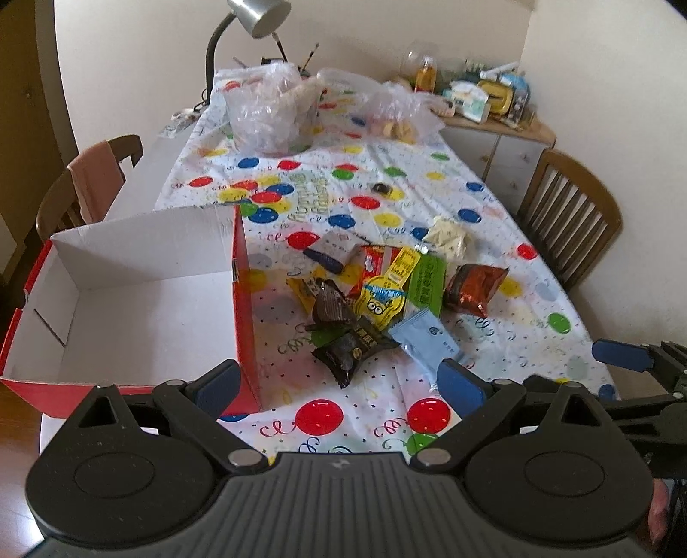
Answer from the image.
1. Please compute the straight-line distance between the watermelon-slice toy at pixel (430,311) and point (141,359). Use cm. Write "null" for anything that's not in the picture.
null
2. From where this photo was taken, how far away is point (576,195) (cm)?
85.9 cm.
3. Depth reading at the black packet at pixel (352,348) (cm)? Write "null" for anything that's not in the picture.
31.1 cm.
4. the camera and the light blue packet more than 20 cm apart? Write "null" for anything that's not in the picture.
Yes.
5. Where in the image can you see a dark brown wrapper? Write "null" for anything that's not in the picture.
(331,307)
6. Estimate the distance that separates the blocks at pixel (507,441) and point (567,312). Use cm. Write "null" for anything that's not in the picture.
null
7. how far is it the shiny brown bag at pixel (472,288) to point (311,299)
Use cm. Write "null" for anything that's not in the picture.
18.4 cm.
